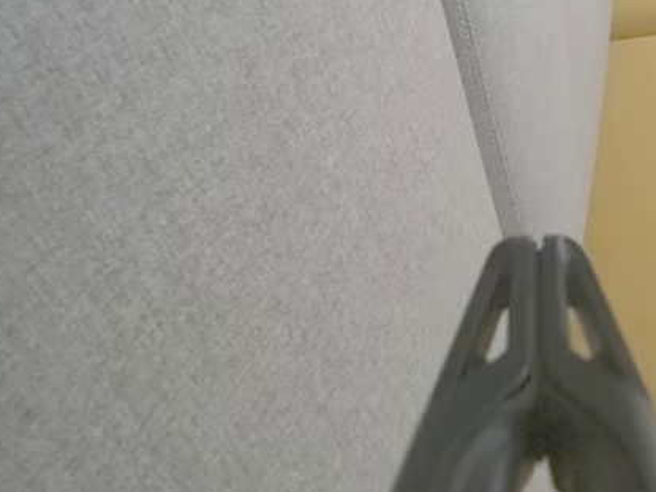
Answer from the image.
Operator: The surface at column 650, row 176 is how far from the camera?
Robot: 1126 mm from the camera.
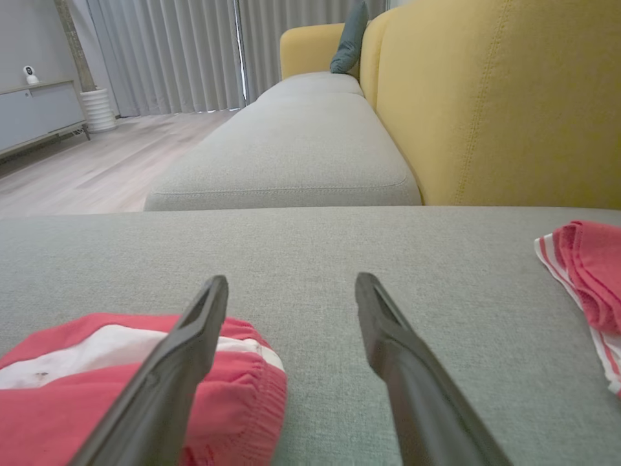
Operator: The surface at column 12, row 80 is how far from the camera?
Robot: 2323 mm from the camera.
